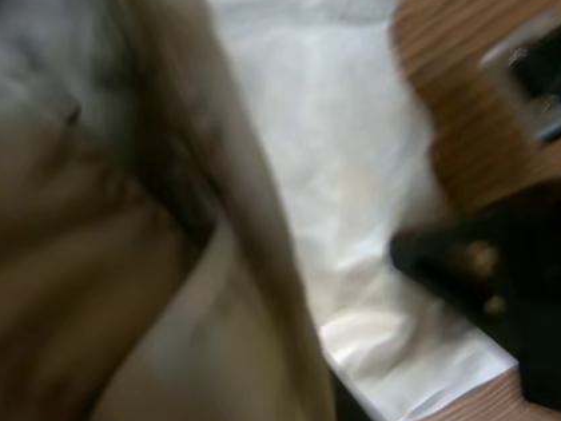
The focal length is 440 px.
### How far from the point at [470, 163] is the point at [553, 149]? (in m) Digits only.
0.053

### Depth estimate for the point at [470, 163], please. (in m) Digits only.
0.246

### How far is the point at [553, 149] from where the picture was taken? (in m) Digits only.
0.257

### What distance separates the point at [386, 18] from the camera? (in m) Digits only.
0.227

### Need depth of the point at [409, 30] from the camera. (in m) Digits only.
0.230

### Pick the nearer of the point at [130, 104] and the point at [438, 18].
point at [130, 104]

### What distance is the point at [290, 170] from the camera at? (in m) Digits only.
0.224

### How long would a straight line from the point at [130, 104] to the point at [290, 170] be? (in m) Digits only.
0.085

